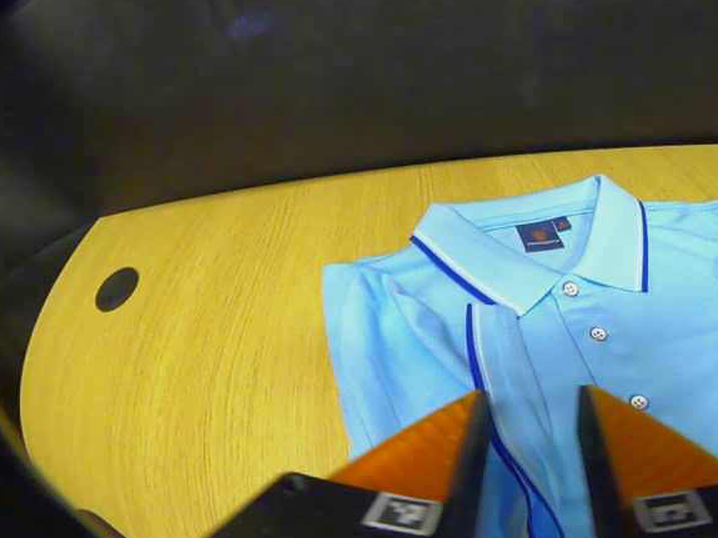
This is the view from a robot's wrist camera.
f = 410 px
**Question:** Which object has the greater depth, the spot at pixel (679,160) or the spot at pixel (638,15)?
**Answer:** The spot at pixel (679,160) lies farther out.

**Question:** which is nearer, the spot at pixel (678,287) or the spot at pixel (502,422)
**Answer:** The spot at pixel (502,422) is closer to the camera.

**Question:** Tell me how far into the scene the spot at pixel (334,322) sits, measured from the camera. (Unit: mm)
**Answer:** It's about 213 mm away.

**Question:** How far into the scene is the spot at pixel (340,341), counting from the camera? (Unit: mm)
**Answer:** Roughly 203 mm from the viewpoint.

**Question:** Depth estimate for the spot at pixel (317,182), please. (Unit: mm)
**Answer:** The spot at pixel (317,182) sits about 353 mm away.

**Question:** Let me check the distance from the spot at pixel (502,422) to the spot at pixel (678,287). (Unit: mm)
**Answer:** About 137 mm.

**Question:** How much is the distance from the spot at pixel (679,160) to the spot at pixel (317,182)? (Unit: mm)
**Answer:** About 338 mm.

